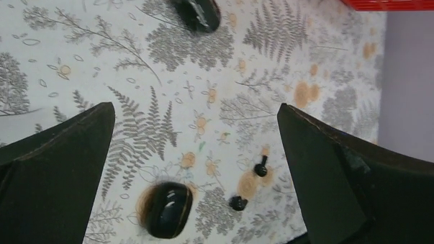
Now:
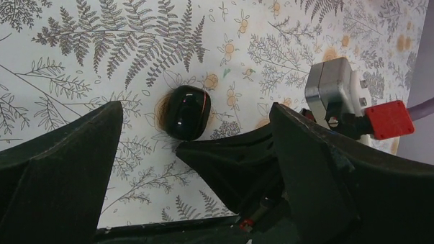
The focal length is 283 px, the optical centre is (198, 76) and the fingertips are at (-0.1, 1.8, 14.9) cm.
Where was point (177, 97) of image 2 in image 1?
[159, 197]
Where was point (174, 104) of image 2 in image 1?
[156, 204]
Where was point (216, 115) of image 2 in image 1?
[198, 189]
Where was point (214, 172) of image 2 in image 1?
out of view
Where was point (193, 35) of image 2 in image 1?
[163, 124]
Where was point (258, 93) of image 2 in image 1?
[236, 151]
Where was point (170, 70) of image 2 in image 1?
[145, 166]
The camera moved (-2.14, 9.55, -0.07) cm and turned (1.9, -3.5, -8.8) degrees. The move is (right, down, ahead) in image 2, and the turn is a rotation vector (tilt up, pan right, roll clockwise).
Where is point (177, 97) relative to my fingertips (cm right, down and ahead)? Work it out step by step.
Match in image 1: (159, 197)
Lens distortion: small
Without the rotation = (159, 197) rotated by (-1.9, 3.5, 8.8) degrees = (157, 201)
Shift in y = 201 - 97 = 104 px
Pixels from centre = 201 - 76 = 125 px
Depth = (focal length * move down - pixels from centre * move ahead) / shift = (283 * 9.55 - 125 * (-0.07)) / 104 = (2702.65 - (-8.75)) / 104 = 2711.4 / 104 = 26.1 cm
Right of the camera = (x - centre x) * depth / focal length = (177 - 198) * 26.1 / 283 = -1.9 cm
Down from the camera = (y - centre y) * depth / focal length = (97 - 76) * 26.1 / 283 = 1.9 cm
From the fingertips = (right, down, depth) - fingertips = (-1.9, 1.9, 26.1) - (-0.1, 1.8, 14.9) = (-1.8, 0.1, 11.2) cm
Is that point where the fingertips would close? no
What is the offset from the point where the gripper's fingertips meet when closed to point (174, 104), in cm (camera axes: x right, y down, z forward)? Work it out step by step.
Match in image 1: (156, 204)
Lens distortion: small
Without the rotation = (156, 204) rotated by (-1.9, 3.5, 8.8) degrees = (153, 207)
Shift in y = 207 - 104 = 103 px
Pixels from centre = 207 - 76 = 131 px
Depth = (focal length * move down - pixels from centre * move ahead) / shift = (283 * 9.55 - 131 * (-0.07)) / 103 = (2702.65 - (-9.17)) / 103 = 2711.82 / 103 = 26.3 cm
Right of the camera = (x - centre x) * depth / focal length = (174 - 198) * 26.3 / 283 = -2.2 cm
Down from the camera = (y - centre y) * depth / focal length = (104 - 76) * 26.3 / 283 = 2.6 cm
From the fingertips = (right, down, depth) - fingertips = (-2.2, 2.6, 26.3) - (-0.1, 1.8, 14.9) = (-2.1, 0.8, 11.4) cm
Is that point where the fingertips would close? no
